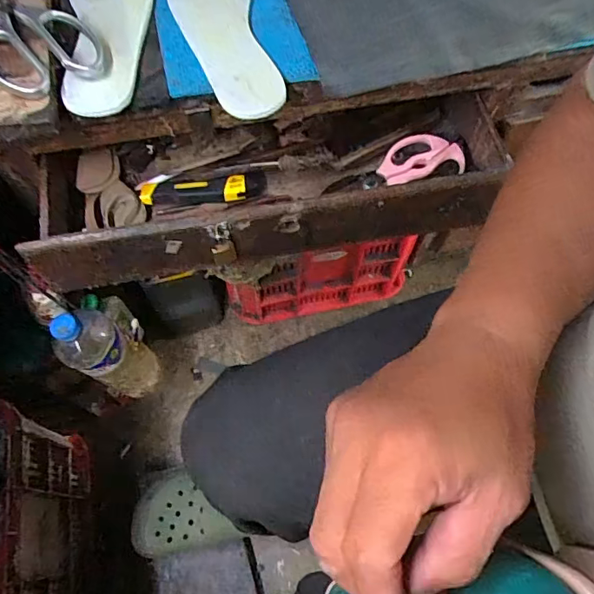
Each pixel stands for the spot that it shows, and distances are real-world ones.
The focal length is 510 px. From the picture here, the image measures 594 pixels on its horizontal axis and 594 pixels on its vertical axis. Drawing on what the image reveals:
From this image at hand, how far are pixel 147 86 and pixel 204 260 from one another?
0.605 ft

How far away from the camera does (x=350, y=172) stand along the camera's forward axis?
63.4 cm

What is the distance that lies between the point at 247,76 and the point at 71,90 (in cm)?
16.4

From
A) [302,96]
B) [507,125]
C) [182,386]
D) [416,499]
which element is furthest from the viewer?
[182,386]

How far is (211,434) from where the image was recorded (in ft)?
1.297

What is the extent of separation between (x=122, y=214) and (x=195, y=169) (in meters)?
0.100

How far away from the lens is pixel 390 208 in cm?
54.8

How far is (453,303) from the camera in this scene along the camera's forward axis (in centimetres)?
27.9

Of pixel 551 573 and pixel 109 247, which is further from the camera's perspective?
pixel 109 247

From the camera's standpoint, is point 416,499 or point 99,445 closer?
point 416,499

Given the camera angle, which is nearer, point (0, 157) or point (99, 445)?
point (0, 157)

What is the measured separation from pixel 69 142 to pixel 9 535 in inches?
17.47

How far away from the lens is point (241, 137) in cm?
60.7

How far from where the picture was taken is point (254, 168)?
0.602m

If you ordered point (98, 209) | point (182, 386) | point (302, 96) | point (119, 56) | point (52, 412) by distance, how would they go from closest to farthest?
point (119, 56), point (302, 96), point (98, 209), point (52, 412), point (182, 386)

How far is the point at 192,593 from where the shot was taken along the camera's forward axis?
76.4cm

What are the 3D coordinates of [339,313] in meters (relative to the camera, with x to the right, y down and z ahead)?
(0.085, 0.032, 1.025)

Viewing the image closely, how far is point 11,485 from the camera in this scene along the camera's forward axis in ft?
1.969

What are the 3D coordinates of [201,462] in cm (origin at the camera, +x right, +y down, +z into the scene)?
(-7.3, 12.6, 38.7)

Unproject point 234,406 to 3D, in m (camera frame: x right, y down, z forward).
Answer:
(-0.050, 0.089, 0.409)

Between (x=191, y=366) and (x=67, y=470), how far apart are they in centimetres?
26.6

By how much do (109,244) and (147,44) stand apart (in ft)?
0.669

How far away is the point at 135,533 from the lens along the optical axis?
0.761 m
